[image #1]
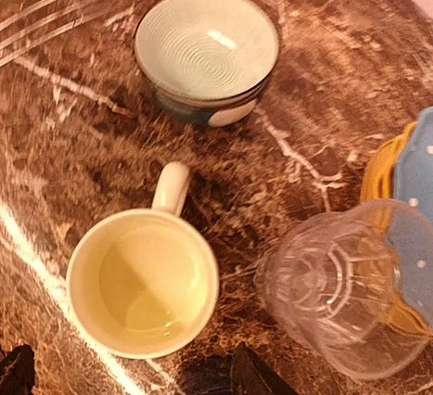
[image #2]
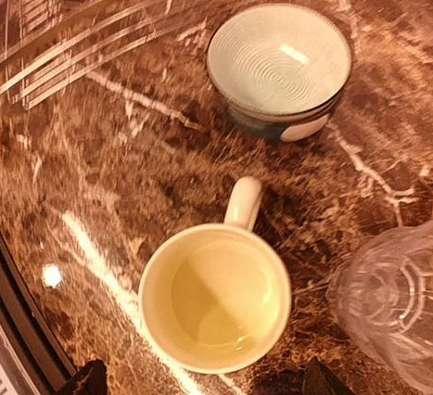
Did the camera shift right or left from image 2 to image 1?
right

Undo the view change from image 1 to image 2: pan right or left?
right

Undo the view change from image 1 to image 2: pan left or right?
right

